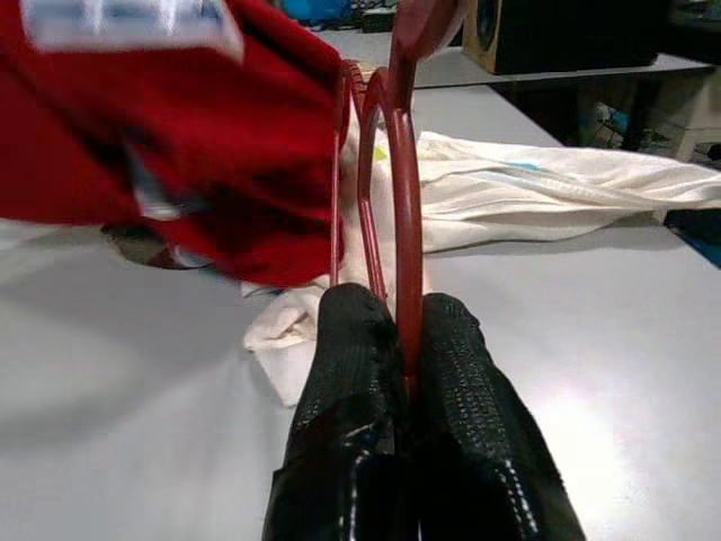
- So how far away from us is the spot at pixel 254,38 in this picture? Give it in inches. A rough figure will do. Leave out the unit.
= 9
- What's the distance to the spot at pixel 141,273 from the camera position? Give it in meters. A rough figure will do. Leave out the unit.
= 0.34
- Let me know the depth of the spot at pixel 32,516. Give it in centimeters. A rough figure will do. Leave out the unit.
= 19
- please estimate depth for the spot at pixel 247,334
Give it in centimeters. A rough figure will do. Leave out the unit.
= 26
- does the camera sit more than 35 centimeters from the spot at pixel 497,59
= yes
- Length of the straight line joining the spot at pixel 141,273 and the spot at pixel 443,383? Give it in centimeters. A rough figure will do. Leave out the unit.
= 32
